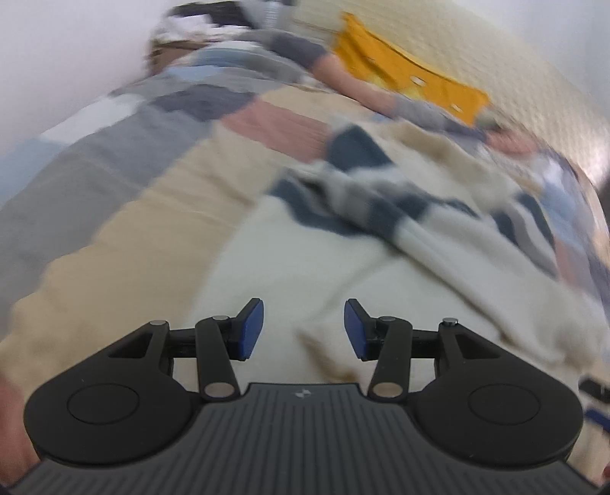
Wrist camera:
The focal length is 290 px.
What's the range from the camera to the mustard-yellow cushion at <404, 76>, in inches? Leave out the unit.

33.5

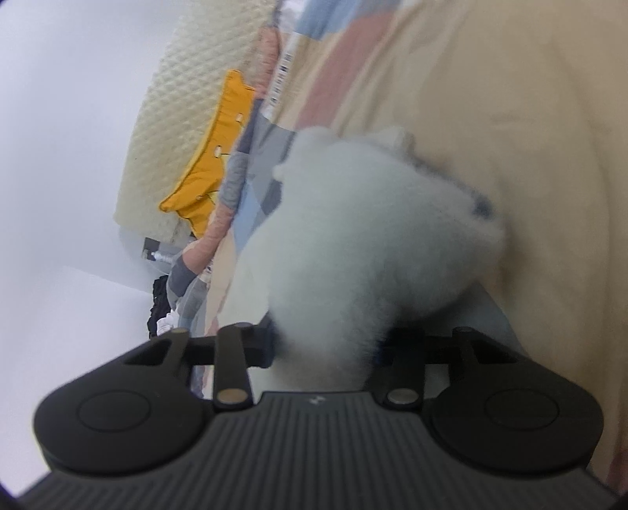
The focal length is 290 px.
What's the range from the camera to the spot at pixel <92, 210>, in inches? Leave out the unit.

47.7

